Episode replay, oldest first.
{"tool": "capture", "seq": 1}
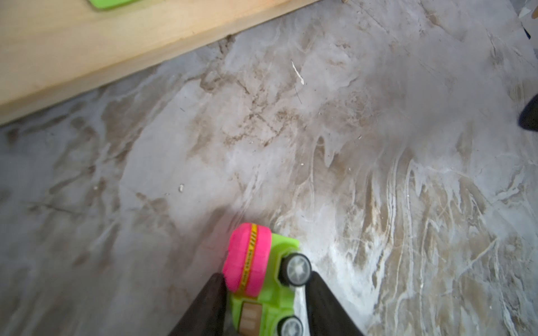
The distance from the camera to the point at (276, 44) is 13.6 centimeters.
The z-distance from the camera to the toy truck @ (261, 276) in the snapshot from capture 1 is 8.0 centimeters.
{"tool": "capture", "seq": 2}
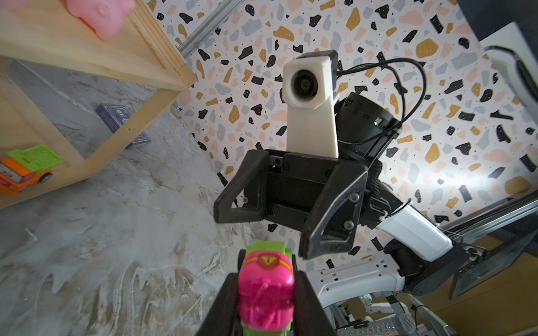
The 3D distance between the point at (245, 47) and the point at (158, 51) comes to 53.5 centimeters.
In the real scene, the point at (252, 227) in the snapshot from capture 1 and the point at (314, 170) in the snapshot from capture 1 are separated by 6.3 centimeters, point to point.
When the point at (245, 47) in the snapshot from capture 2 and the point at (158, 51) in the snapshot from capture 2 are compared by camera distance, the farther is the point at (245, 47) in the snapshot from capture 2.
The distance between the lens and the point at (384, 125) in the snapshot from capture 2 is 20.7 centimeters.
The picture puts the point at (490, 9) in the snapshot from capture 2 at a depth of 57.4 centimeters.
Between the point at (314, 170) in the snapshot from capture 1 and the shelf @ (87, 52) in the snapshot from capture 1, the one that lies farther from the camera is the point at (314, 170) in the snapshot from capture 1.
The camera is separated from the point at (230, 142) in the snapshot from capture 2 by 72.4 centimeters.
